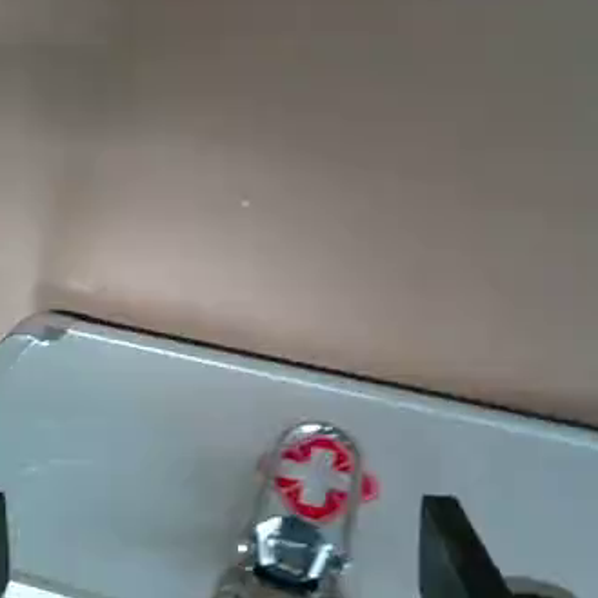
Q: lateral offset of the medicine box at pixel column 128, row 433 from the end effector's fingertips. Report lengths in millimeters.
left 33 mm
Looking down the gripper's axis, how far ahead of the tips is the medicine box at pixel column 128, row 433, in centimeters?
6.3 cm
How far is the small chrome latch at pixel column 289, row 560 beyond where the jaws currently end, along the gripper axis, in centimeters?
1.5 cm
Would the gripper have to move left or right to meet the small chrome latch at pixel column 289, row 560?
right
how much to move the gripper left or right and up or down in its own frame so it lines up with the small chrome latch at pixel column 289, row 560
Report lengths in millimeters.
right 16 mm, down 22 mm
